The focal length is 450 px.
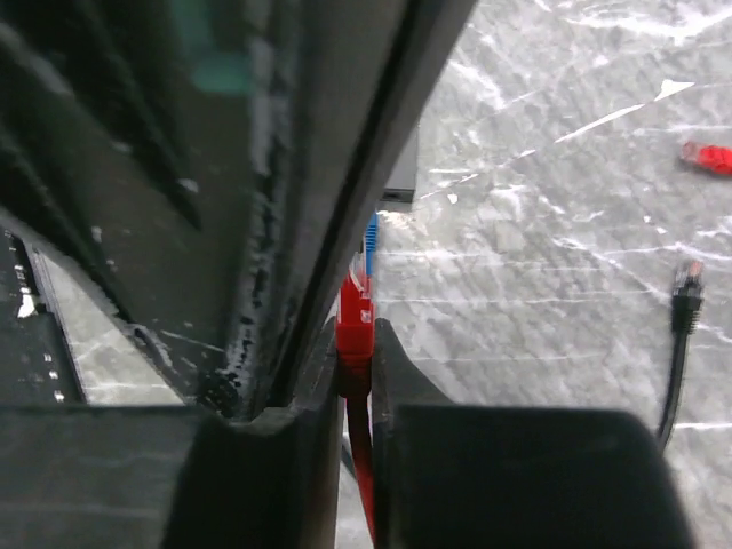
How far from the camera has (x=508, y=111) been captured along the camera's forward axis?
290mm

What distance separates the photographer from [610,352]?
0.27m

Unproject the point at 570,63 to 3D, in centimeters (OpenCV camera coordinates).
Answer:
(12.9, -13.8, 29.4)

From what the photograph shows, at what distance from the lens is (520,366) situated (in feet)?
0.88

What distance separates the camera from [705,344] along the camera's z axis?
26.8 cm

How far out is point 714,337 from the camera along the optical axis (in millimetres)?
269

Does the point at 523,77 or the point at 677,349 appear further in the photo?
the point at 523,77

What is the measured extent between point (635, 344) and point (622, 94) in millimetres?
161

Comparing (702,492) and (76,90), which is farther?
(702,492)

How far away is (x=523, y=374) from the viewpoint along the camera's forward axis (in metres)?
0.27

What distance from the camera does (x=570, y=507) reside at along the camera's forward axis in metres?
0.03

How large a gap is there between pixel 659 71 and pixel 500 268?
170mm

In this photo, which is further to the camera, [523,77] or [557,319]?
[523,77]

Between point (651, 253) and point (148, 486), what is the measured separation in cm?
31.0

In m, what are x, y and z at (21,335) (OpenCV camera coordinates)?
(-0.219, 0.039, 0.276)

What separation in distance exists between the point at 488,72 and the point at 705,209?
162 mm

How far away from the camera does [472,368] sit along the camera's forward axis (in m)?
0.27
